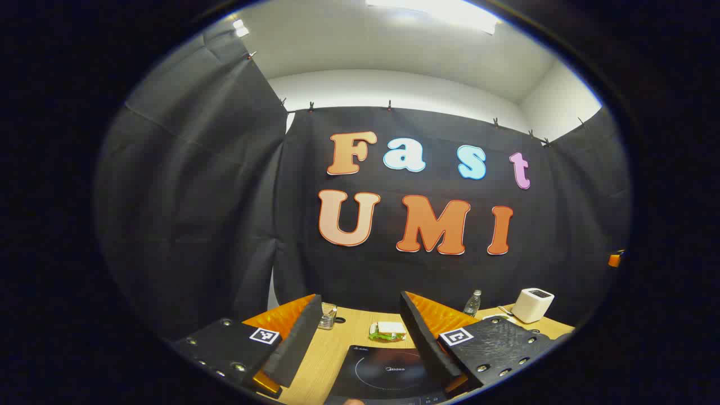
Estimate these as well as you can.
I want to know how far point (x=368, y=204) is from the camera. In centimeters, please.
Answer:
76.1 cm
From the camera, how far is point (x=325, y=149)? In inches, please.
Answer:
32.2 in
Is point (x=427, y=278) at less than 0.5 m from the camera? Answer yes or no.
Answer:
no
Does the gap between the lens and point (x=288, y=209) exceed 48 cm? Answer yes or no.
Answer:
yes
